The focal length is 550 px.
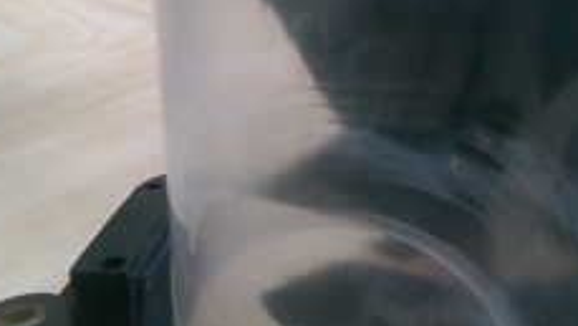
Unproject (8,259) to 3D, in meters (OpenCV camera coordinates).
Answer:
(-0.095, 0.033, 0.187)

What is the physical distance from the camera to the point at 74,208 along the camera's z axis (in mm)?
220

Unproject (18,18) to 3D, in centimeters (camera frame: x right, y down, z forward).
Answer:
(-11.7, -6.2, 23.9)

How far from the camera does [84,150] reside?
0.24 metres

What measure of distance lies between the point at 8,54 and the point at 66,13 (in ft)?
0.17

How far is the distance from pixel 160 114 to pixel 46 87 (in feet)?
0.23

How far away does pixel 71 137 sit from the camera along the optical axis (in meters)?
0.23

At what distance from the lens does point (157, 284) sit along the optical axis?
3.06 inches

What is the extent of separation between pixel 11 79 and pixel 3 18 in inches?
1.19

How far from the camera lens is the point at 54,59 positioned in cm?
24.7

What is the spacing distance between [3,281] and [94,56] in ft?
0.42

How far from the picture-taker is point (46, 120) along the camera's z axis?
8.95 inches

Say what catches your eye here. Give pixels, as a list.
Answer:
- cup (470, 185)

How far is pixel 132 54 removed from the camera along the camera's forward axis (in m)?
0.30

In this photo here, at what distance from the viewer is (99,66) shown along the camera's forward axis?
0.27 m
